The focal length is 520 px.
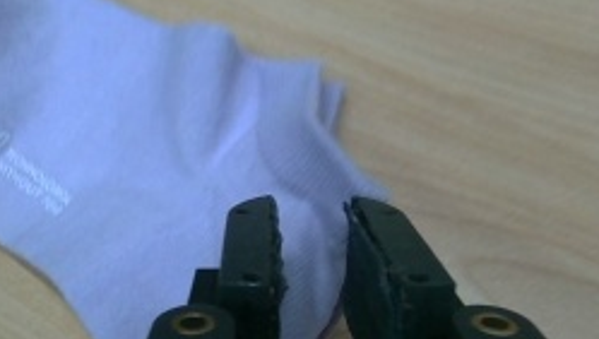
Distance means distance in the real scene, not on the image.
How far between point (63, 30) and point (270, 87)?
0.253 ft

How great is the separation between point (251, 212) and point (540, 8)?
12.5 centimetres

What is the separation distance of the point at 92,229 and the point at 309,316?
6.2cm

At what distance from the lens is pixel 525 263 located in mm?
131

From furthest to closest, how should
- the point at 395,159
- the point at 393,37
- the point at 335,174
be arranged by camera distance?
the point at 393,37, the point at 395,159, the point at 335,174

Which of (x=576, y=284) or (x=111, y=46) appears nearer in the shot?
(x=576, y=284)

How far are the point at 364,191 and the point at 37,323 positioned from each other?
0.093 metres

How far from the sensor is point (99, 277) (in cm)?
12.0

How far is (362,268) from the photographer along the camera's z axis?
0.287ft

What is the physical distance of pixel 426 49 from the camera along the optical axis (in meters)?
0.164

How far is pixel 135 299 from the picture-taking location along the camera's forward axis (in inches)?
4.52

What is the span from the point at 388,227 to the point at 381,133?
0.216 ft

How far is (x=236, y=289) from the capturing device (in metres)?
0.073

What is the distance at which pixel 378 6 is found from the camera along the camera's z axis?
0.571 ft

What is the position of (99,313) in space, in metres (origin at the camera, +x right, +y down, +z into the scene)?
(-0.046, 0.034, 0.117)

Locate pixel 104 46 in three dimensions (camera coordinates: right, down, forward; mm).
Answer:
(-63, -40, 169)

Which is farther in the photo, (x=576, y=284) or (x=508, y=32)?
(x=508, y=32)

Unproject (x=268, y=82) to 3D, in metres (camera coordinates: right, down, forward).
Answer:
(-0.009, -0.024, 0.151)

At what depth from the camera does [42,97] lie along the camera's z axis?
16.1cm

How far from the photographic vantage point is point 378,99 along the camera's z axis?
0.516 ft

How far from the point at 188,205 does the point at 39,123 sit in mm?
64

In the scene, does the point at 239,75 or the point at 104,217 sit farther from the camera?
the point at 239,75

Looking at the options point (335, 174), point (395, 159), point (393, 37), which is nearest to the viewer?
point (335, 174)
